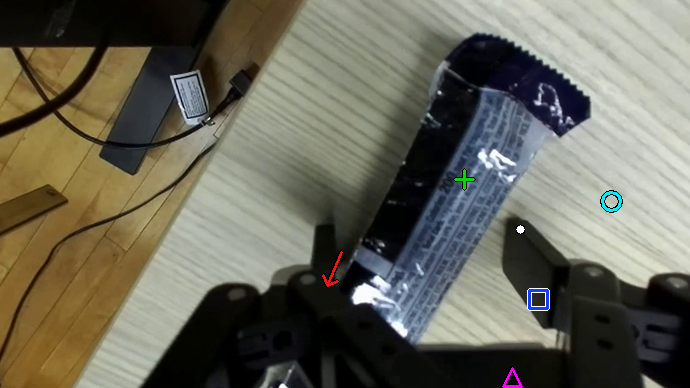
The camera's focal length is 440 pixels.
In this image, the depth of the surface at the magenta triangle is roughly 8.6 cm.
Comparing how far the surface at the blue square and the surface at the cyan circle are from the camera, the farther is the surface at the cyan circle.
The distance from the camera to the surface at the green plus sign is 13.5 cm.
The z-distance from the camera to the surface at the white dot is 15.3 cm.
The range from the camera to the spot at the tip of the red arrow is 11.5 cm.
